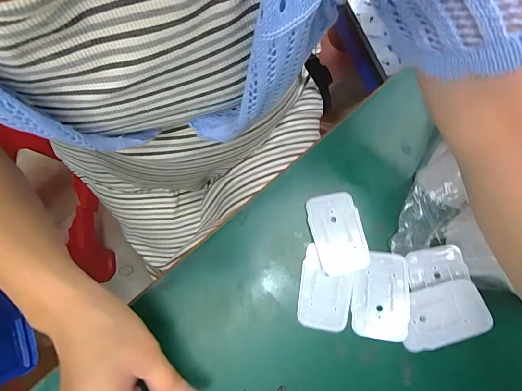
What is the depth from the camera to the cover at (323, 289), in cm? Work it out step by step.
Opposite edges: (314, 243), (303, 325)
Real size parallel to the image plane: about 7.1 cm
Size in pixels = sqrt((314 - 303)^2 + (325 - 243)^2) = 83 px
Focal length: about 330 px
Depth = focal length * real size / size in pixels = 330 * 7.1 / 83 = 28.2 cm
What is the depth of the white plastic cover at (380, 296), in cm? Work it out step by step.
Opposite edges: (380, 252), (380, 340)
Real size parallel to the image plane: about 7.5 cm
Size in pixels = 340 - 252 = 88 px
Depth = focal length * real size / size in pixels = 330 * 7.5 / 88 = 28.1 cm
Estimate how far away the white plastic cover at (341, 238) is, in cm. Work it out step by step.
Opposite edges: (326, 194), (348, 273)
Real size parallel to the image plane: about 7.2 cm
Size in pixels = sqrt((348 - 326)^2 + (273 - 194)^2) = 82 px
Depth = focal length * real size / size in pixels = 330 * 7.2 / 82 = 29.0 cm
